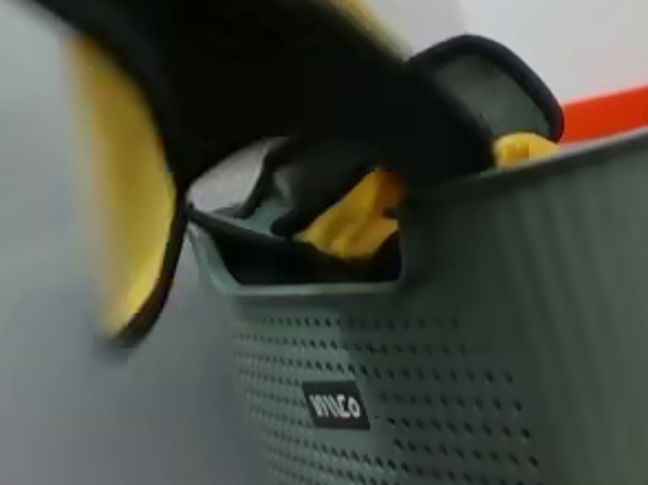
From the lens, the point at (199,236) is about twenty-seven inches away.
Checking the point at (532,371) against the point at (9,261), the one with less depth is the point at (532,371).
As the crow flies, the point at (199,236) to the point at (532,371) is ten inches.
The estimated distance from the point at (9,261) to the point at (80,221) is two inches.
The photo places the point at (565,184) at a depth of seventeen inches.
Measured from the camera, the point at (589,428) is eighteen inches away.
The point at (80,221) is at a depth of thirty-one inches.
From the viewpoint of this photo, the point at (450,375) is twenty inches away.
